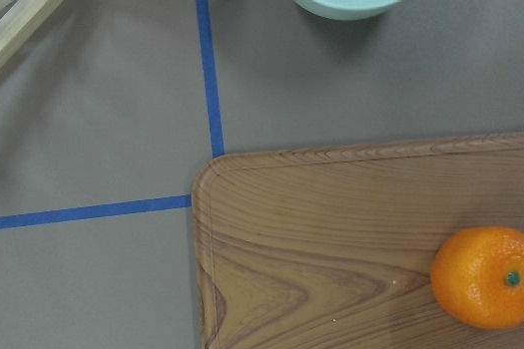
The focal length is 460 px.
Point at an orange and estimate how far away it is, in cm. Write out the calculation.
Location: (483, 278)
Opposite edges: (480, 227), (480, 328)
Span in the image = 328 - 227 = 101 px
Actual span ≈ 6.9 cm
Distance = focal length × actual span / span in the image = 460 × 6.9 / 101 = 31.4 cm
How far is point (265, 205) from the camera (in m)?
0.364
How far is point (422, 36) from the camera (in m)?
0.371
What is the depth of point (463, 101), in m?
0.369
